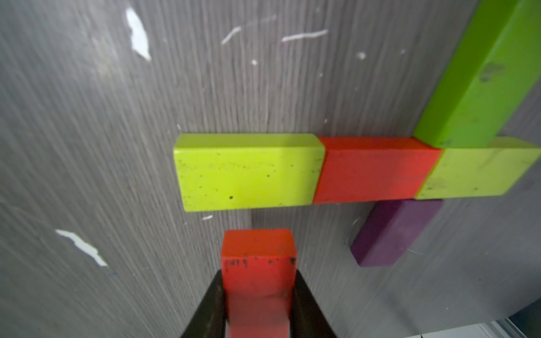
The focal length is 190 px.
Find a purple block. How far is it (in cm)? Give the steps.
Position in the image: (394, 234)
Opposite edges: (371, 209), (413, 243)
Size in pixels = sqrt((413 - 371)^2 + (243 - 209)^2) = 54 px
True size ≈ 3.3 cm
Distance = focal length * true size / size in pixels = 190 * 3.3 / 54 = 11.6 cm
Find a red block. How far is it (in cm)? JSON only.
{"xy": [257, 254], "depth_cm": 6.8}
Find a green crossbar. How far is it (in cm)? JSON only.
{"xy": [479, 84], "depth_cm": 7.0}
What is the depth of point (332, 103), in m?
0.080
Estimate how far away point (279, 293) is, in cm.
7.4
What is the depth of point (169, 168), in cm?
8.6
